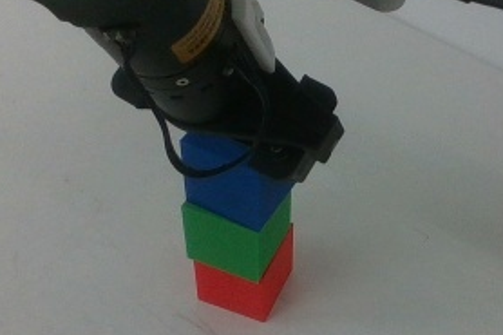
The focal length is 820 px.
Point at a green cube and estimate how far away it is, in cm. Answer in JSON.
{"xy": [230, 247], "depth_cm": 50.1}
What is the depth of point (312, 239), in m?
0.61
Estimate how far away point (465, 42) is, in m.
0.77
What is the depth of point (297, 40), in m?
0.77
